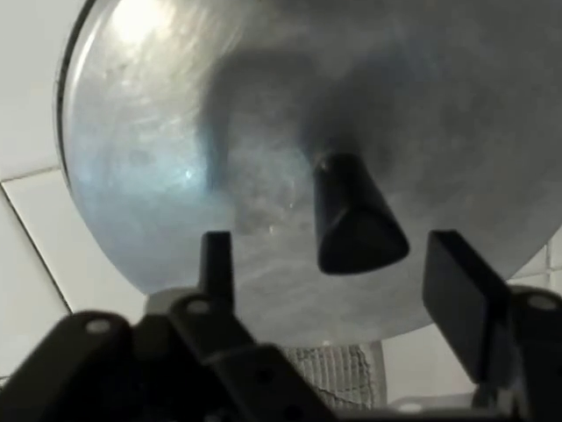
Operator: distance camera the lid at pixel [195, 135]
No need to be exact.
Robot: 17 centimeters
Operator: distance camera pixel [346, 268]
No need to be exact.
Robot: 16 centimeters
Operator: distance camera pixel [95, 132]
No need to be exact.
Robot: 17 centimeters
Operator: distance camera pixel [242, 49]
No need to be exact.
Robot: 16 centimeters
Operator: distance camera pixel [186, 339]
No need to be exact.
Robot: 11 centimeters
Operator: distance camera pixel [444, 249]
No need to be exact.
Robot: 16 centimeters
